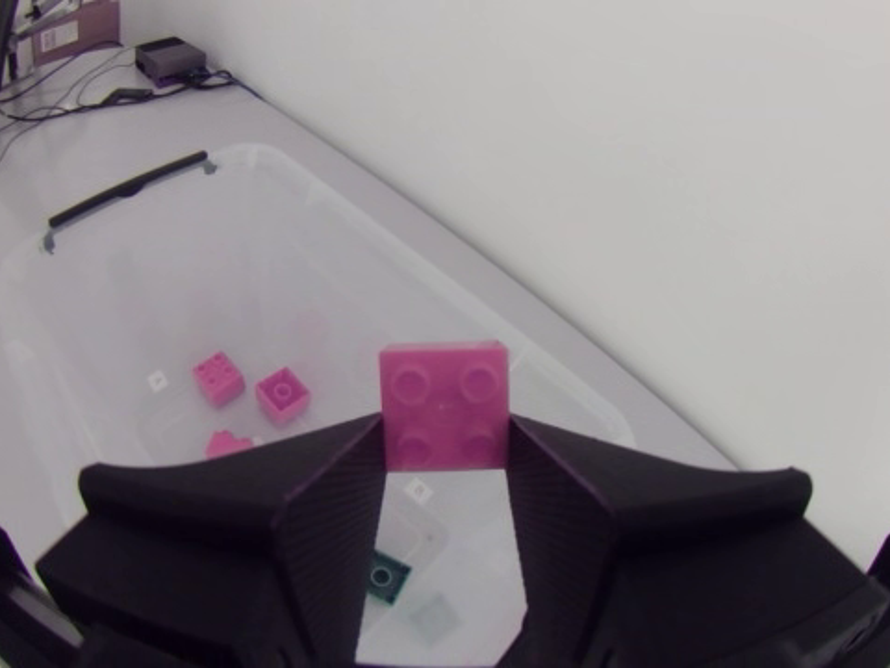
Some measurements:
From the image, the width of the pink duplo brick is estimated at 0.029 m.
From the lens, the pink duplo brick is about 0.094 m away.
